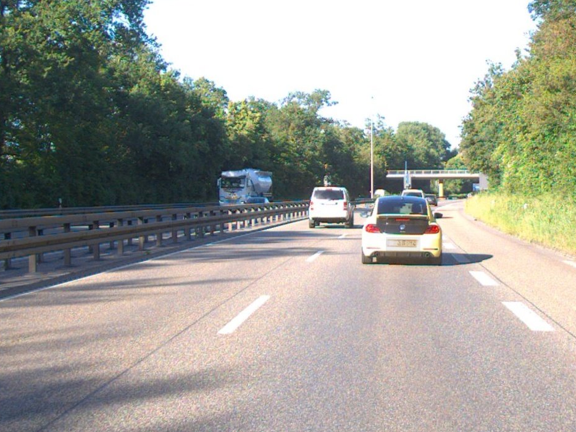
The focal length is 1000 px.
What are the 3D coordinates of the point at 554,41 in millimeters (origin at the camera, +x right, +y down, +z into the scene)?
(12917, -8103, 47280)

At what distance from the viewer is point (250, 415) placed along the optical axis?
23.1 ft

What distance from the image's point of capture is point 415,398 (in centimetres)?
747

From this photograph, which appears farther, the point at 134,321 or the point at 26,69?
the point at 26,69

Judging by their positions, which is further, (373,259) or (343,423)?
(373,259)

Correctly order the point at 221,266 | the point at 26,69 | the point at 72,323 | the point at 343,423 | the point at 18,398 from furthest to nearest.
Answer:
the point at 26,69 → the point at 221,266 → the point at 72,323 → the point at 18,398 → the point at 343,423

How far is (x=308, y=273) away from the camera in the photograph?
18.8 m

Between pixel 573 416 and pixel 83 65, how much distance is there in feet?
210

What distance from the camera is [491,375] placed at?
8395 millimetres

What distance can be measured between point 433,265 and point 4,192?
147ft

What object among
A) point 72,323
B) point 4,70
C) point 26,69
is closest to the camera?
point 72,323

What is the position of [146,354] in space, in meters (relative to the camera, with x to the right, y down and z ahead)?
(-1.32, 1.24, 9.60)

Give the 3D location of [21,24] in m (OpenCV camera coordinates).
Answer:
(-15.10, -10.44, 58.56)

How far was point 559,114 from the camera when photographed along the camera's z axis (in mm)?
45712

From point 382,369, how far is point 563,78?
42376mm

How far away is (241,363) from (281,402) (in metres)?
1.75

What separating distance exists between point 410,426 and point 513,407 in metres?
1.00

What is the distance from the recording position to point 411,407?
7181mm

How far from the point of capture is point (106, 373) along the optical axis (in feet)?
28.1

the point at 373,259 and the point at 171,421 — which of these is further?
the point at 373,259

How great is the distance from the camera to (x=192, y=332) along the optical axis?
1101cm

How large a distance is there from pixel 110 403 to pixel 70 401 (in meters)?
0.29

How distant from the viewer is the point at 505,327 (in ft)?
37.5
